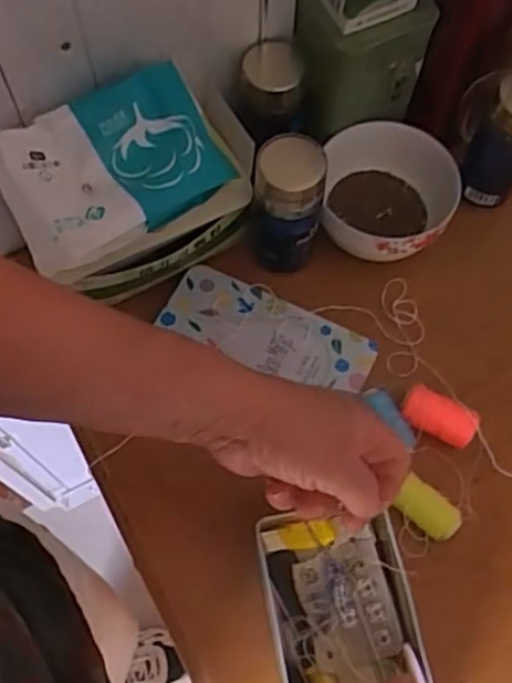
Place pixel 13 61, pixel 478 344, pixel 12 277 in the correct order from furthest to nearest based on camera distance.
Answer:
1. pixel 478 344
2. pixel 13 61
3. pixel 12 277

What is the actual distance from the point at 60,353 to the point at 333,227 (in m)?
0.278

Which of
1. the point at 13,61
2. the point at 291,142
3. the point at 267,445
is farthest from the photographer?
the point at 291,142

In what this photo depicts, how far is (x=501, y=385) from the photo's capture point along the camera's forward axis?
0.513 m

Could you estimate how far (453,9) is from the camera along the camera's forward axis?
49.2cm

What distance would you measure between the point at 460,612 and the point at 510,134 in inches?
13.53

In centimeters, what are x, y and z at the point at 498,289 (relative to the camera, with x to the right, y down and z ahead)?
(19.6, -4.2, 55.2)

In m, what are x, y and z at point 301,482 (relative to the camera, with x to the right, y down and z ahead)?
(0.023, 0.071, 0.334)

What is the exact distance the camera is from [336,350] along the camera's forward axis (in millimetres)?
511

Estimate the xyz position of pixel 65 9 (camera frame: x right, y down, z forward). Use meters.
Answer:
(-0.113, -0.196, 0.416)

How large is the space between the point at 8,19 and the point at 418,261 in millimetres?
339

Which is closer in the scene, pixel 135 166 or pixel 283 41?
pixel 135 166

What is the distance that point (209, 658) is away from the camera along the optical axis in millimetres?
434

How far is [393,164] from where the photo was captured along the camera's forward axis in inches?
22.44

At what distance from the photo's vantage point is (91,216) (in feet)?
1.405

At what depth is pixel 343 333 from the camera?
516mm

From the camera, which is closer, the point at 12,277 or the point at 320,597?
the point at 12,277

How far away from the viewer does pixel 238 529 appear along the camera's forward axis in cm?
47.6

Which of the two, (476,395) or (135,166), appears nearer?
(135,166)

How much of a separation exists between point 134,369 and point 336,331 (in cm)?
23.8

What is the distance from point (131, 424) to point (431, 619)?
0.256 metres

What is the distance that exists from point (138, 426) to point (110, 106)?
0.742 ft

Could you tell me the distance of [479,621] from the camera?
441mm
